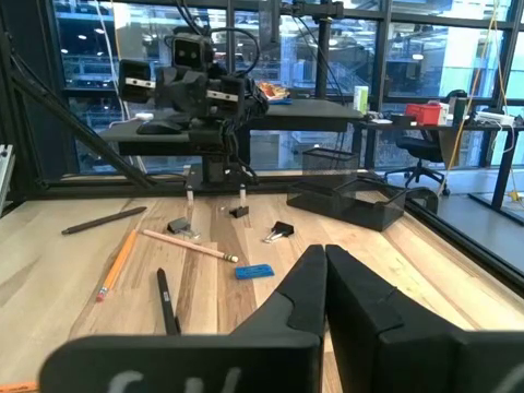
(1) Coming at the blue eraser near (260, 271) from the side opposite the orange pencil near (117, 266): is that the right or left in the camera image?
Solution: Right
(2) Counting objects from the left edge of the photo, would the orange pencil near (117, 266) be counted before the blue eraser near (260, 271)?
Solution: Yes
